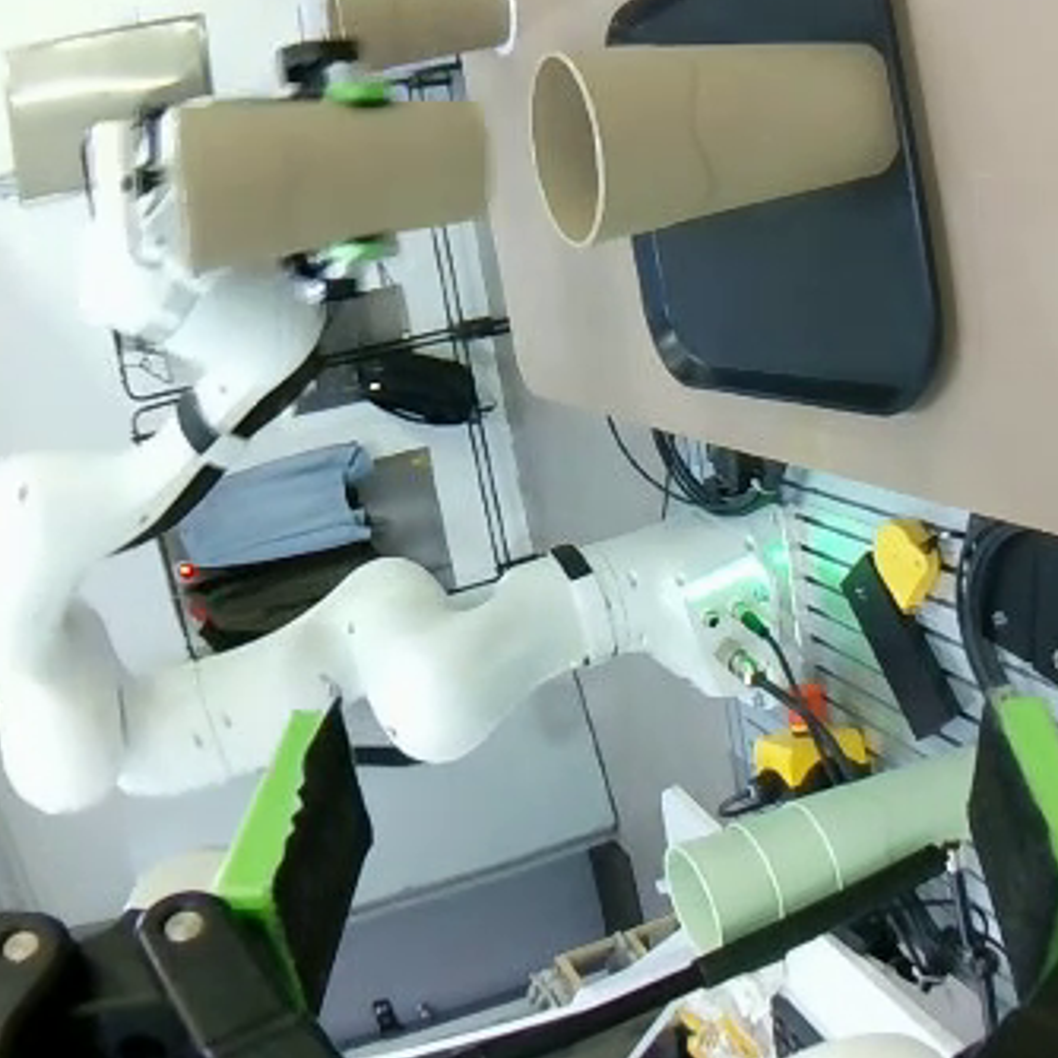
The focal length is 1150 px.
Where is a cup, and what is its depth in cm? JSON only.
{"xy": [654, 140], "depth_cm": 45.8}
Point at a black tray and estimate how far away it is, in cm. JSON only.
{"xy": [803, 299], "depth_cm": 64.5}
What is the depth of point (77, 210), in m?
3.918
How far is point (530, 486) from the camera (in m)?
4.548
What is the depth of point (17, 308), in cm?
386.1
